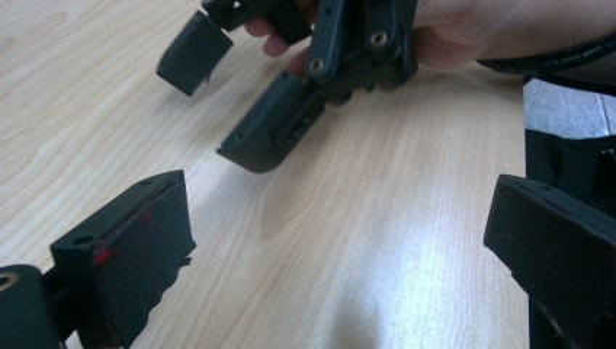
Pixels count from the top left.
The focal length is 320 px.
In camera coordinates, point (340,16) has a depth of 112 millimetres.
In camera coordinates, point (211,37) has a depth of 170 millimetres.
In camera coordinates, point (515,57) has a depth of 200 millimetres.
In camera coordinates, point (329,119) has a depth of 205 millimetres.
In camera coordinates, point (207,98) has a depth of 204 millimetres.
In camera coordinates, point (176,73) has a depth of 172 millimetres.
